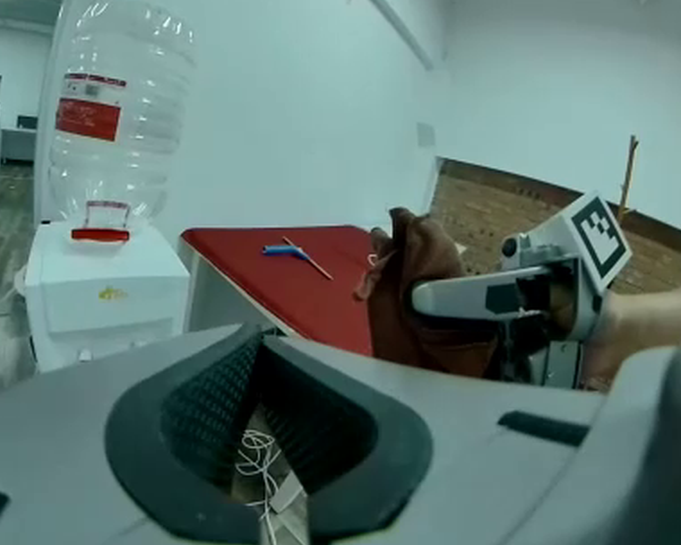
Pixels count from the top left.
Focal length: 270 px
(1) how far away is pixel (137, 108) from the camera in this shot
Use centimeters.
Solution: 26.9 cm
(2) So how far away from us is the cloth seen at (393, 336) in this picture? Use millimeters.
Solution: 212 mm
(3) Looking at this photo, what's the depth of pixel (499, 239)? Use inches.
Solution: 83.5 in
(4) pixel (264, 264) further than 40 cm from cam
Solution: yes
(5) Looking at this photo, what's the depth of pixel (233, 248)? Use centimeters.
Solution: 84.3 cm
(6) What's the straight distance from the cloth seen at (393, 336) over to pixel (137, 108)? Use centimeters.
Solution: 43.8 cm
